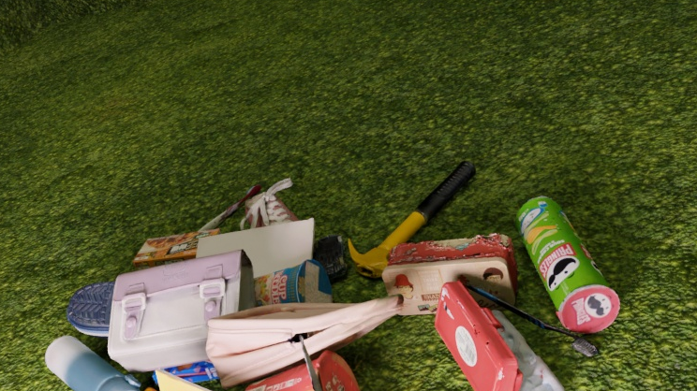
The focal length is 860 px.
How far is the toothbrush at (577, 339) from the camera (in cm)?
106.4
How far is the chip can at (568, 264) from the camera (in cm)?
112.2
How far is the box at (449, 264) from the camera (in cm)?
116.4
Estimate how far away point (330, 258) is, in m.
1.331
